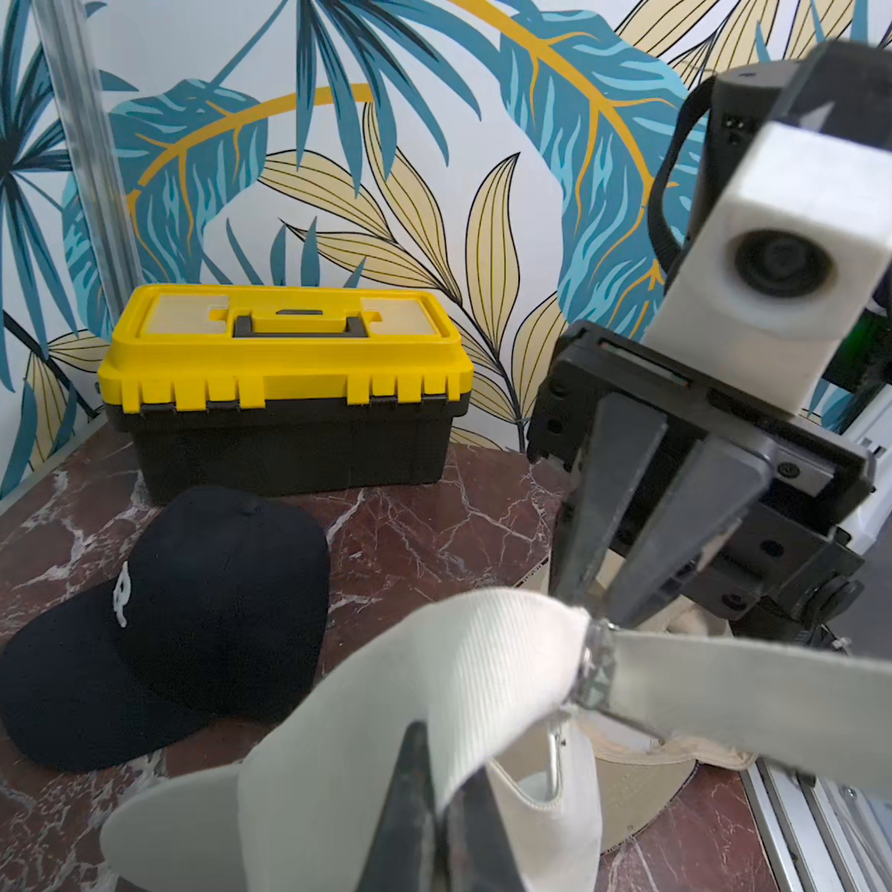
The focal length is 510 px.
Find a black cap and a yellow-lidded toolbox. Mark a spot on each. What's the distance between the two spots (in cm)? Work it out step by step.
Black cap: at (189, 642), depth ≈ 35.8 cm
Yellow-lidded toolbox: at (269, 389), depth ≈ 49.0 cm
Difference in the image plane ≈ 18.2 cm
Depth difference = 49.0 - 35.8 = 13.2 cm
Distance = √(difference in the image plane² + depth difference²) = √(18.2² + 13.2²) = 22.5 cm
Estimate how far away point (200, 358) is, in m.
0.470
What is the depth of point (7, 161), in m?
0.521
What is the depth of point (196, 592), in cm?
35.6
